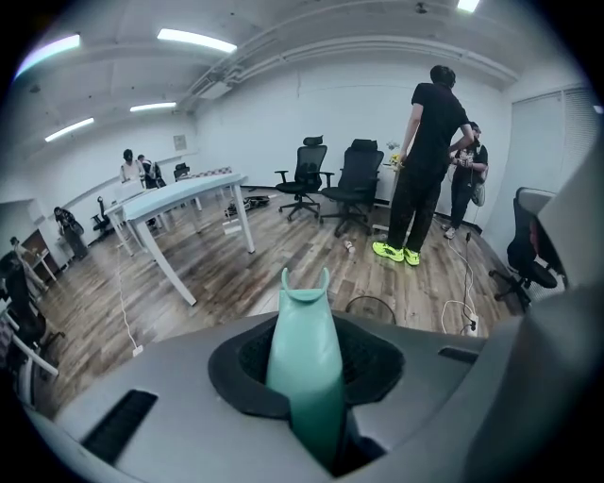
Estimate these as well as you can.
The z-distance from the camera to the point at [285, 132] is 2.593 metres.
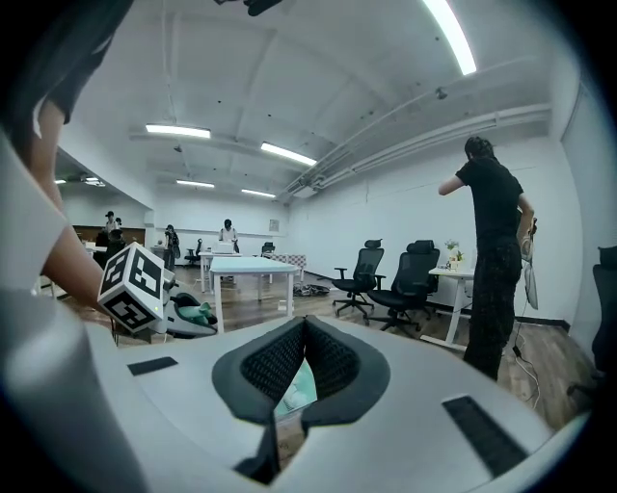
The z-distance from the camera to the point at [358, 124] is 2.556 metres.
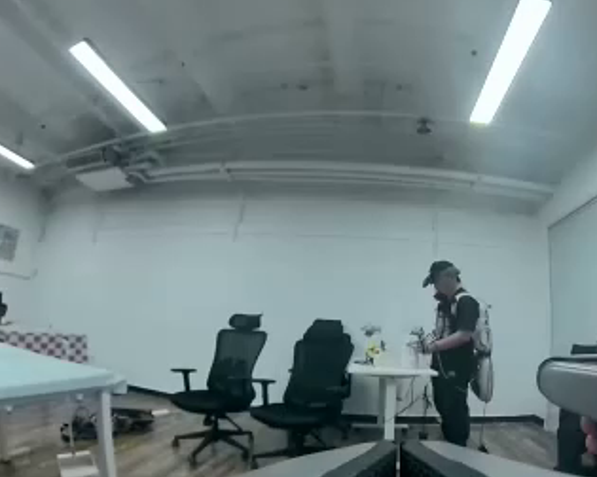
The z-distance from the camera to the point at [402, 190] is 3.401 metres.
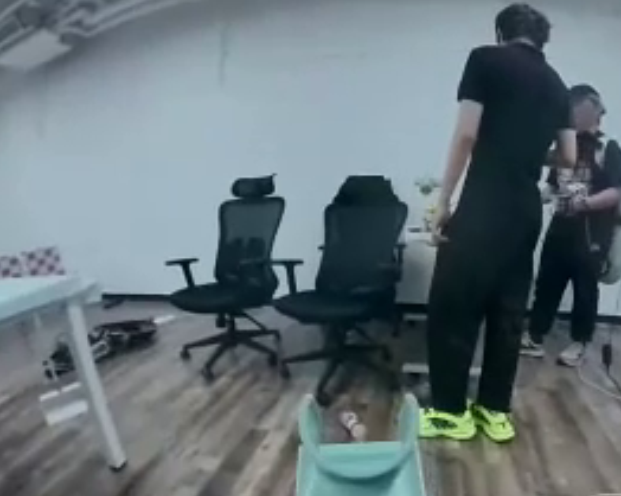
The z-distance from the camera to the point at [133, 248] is 3.636 metres.
